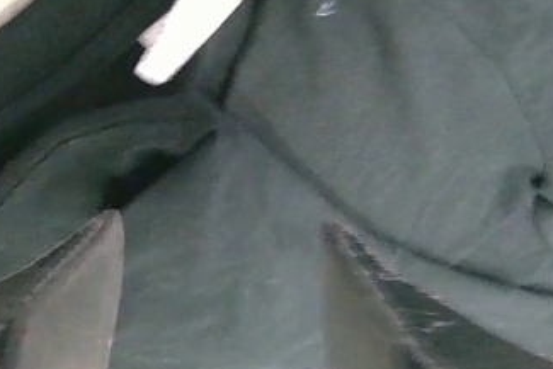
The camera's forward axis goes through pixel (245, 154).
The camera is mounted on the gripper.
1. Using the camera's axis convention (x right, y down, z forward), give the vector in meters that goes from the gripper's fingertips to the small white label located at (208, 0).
(-0.004, -0.057, 0.023)
